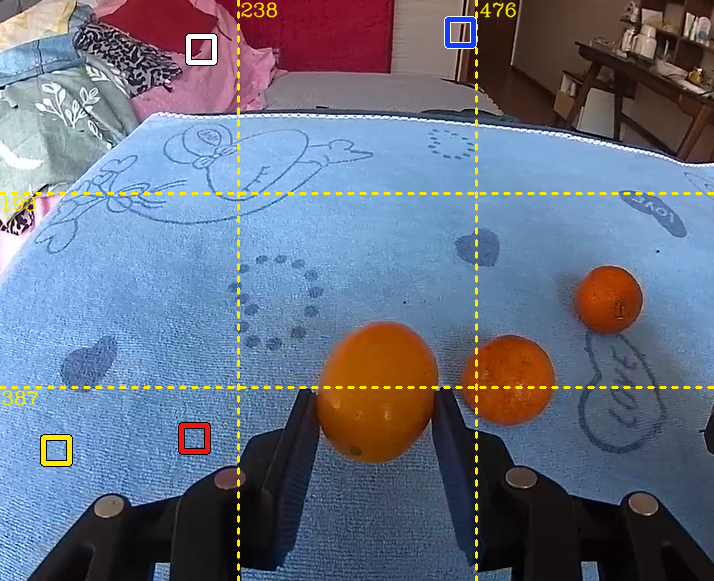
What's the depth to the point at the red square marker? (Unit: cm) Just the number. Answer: 15.5
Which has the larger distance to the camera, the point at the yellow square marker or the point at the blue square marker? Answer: point at the blue square marker
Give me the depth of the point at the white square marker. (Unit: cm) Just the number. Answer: 129.8
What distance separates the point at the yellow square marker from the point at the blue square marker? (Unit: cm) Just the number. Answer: 350.2
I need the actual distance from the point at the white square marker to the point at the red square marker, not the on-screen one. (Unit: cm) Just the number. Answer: 159.2
